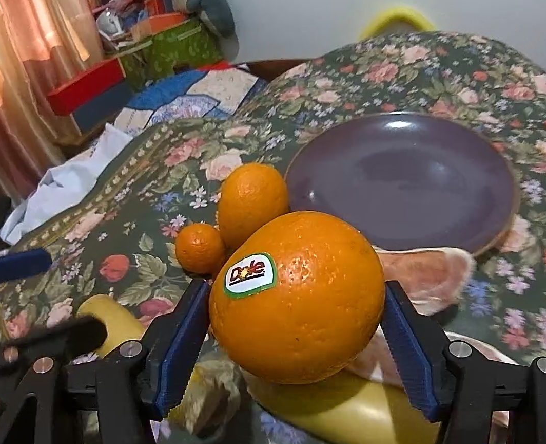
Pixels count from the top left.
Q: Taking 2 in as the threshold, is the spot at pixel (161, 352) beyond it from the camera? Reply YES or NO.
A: YES
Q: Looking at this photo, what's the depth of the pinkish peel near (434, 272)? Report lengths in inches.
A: Roughly 5.9 in.
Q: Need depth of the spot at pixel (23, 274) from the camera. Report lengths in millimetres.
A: Looks like 161 mm.
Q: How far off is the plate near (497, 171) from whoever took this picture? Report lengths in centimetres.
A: Maybe 21.5 cm.
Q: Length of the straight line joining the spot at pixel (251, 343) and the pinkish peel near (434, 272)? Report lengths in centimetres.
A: Around 10.9 cm.
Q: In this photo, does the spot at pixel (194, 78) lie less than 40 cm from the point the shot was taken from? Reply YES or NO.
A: NO
